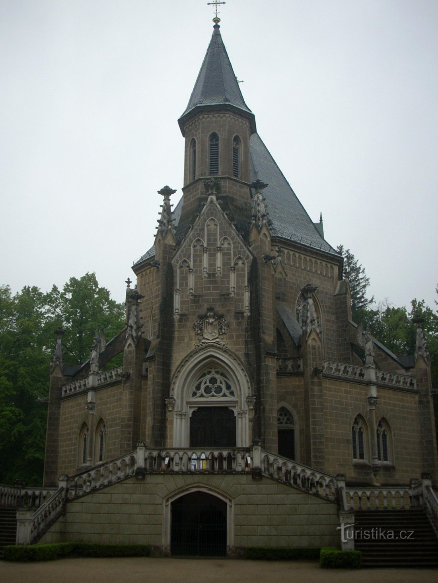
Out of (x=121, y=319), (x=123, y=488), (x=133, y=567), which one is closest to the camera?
(x=133, y=567)

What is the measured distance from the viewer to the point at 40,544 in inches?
800

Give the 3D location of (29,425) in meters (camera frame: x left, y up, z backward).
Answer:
(11.03, -7.81, -38.06)

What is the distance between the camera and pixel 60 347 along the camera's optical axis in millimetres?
35131

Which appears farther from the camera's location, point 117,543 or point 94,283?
point 94,283

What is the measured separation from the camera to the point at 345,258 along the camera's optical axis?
59747 millimetres

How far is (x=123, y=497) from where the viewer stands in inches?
869

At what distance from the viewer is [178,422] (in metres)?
26.1

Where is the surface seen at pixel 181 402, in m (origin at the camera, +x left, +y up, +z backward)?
(1.51, -4.47, -26.32)

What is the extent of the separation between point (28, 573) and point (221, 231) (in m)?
15.9

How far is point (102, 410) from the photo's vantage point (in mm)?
30834

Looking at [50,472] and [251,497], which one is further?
[50,472]

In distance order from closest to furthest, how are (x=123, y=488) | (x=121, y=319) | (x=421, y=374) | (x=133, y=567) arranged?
(x=133, y=567)
(x=123, y=488)
(x=421, y=374)
(x=121, y=319)

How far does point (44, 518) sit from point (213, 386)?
827 cm

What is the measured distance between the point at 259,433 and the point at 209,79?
19.1m

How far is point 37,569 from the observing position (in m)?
17.9

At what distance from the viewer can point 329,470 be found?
27.2m

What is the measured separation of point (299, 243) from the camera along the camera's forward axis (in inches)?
1384

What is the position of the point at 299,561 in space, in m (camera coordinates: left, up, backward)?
(-2.47, -8.31, -20.13)

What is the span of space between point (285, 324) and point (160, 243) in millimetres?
6860

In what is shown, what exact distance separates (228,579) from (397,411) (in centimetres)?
1632

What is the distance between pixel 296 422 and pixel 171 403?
556 centimetres

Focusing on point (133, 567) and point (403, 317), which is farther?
point (403, 317)
